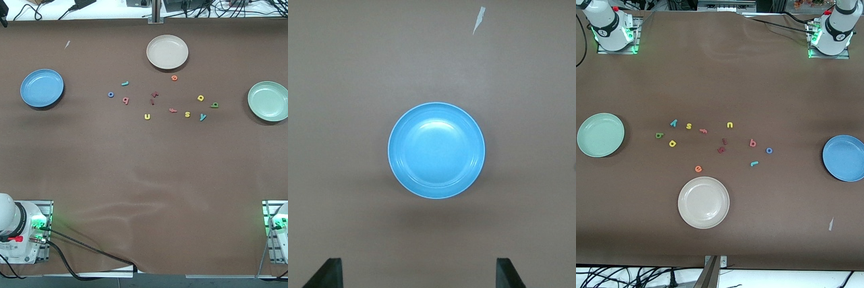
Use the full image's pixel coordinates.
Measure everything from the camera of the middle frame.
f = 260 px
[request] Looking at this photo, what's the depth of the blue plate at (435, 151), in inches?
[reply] The range from the camera to the blue plate at (435, 151) is 21.6 in.
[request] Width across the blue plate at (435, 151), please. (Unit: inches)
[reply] Side to side, the width of the blue plate at (435, 151) is about 7.8 in.
